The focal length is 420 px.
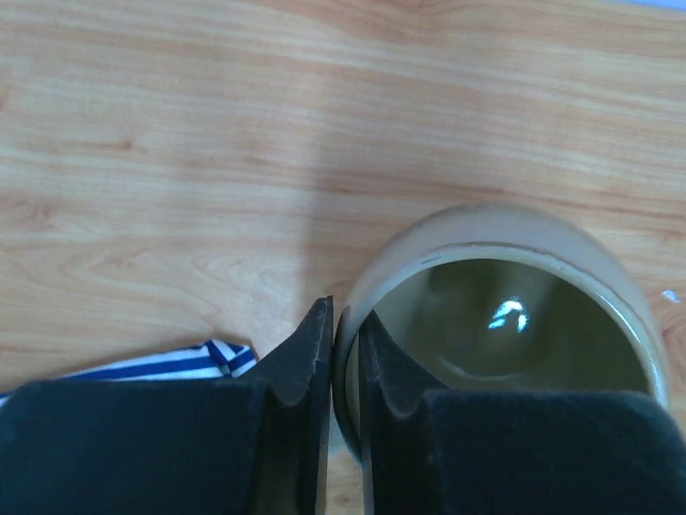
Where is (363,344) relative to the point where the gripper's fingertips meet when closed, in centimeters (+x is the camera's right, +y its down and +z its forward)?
(0.4, 0.3, -4.3)

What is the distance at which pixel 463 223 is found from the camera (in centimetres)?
11.2

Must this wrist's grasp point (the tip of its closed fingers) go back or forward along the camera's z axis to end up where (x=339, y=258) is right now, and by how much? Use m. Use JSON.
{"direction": "forward", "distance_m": 0.045}

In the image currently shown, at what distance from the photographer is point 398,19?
0.185 metres

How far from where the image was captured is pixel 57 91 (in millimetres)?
181

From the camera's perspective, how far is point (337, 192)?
192mm

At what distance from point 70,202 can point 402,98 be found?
0.157 metres

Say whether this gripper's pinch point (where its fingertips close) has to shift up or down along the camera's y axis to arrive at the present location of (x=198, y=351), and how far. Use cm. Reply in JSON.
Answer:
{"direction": "down", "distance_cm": 2.1}

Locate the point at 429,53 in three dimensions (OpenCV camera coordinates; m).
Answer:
(0.036, -0.094, 0.187)

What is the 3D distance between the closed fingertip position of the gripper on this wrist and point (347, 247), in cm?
5.2

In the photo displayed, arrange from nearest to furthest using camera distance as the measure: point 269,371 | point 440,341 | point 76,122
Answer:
point 269,371 → point 440,341 → point 76,122

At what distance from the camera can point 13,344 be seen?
0.628ft

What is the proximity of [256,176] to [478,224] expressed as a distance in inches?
4.47

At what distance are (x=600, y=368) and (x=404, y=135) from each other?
0.122 metres

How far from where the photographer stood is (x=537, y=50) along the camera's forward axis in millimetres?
189

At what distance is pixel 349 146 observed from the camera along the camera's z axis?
0.190 metres

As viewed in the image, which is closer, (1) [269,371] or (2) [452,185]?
(1) [269,371]

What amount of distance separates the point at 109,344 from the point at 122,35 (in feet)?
0.454

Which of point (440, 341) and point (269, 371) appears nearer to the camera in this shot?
point (269, 371)

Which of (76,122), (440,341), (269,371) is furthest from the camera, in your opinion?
(76,122)

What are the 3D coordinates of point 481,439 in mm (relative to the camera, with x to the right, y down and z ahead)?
(10, 14, 32)

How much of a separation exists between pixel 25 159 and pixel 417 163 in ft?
0.576

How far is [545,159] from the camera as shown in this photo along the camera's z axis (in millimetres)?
194

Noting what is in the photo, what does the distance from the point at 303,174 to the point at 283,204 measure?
1.6cm

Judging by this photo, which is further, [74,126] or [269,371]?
[74,126]

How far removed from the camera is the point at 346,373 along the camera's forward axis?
0.121 m

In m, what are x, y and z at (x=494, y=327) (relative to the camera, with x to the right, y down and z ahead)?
(0.055, 0.025, 0.157)
